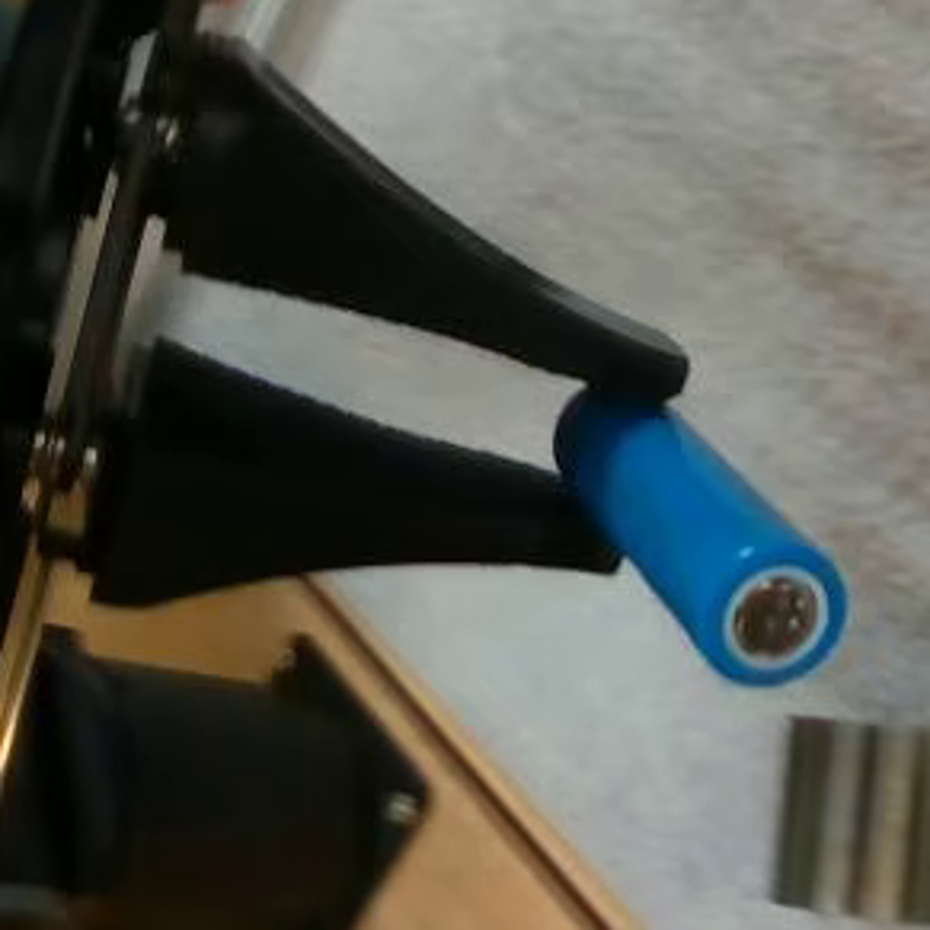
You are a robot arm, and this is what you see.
Query: How far from the camera would you say the blue cylinder seen at (749, 589) is (cm)?
Result: 22.4
Query: From this photo, how wide is the blue cylinder seen at (749, 589) (cm)?
Result: 1.7
